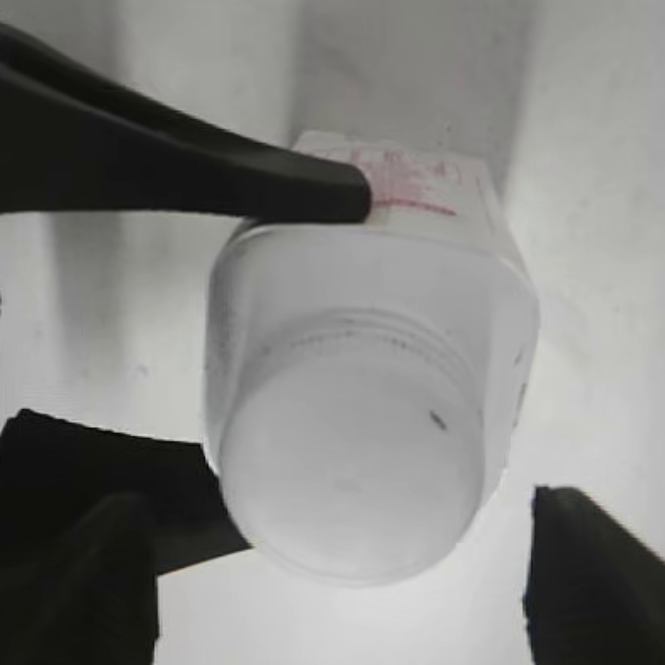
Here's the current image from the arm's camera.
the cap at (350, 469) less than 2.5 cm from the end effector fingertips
yes
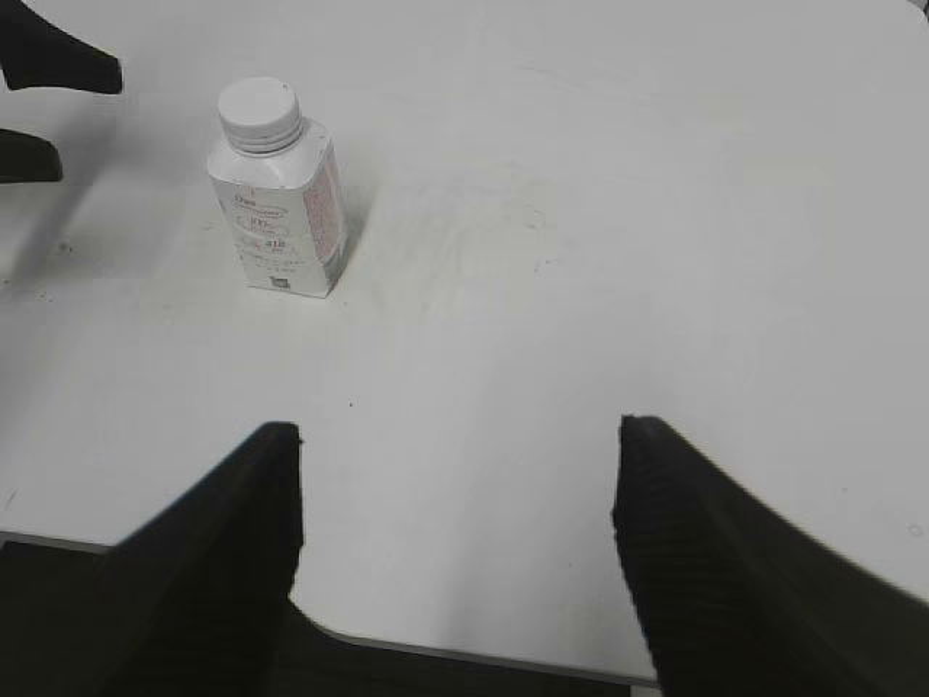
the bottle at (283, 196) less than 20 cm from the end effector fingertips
no
